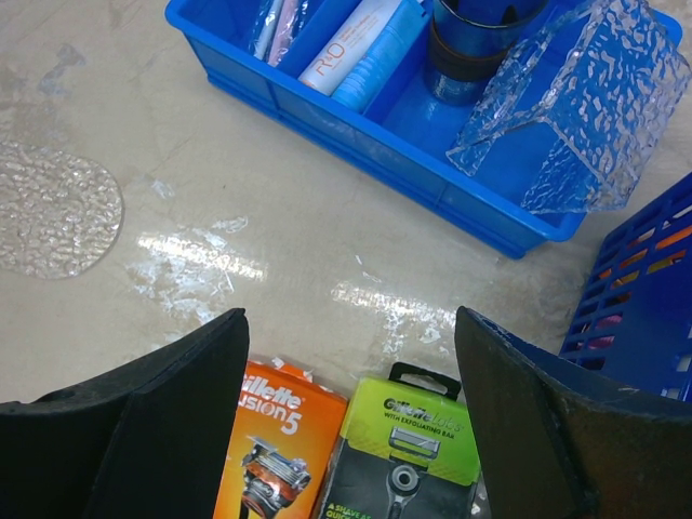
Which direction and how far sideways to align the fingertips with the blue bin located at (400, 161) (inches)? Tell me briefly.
1.4 inches to the right, roughly.
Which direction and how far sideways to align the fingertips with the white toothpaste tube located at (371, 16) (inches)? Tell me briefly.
0.6 inches to the right, roughly.
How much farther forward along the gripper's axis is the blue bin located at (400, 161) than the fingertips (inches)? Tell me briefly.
Approximately 7.4 inches.
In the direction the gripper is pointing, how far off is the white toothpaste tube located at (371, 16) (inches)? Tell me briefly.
Still 13.4 inches.
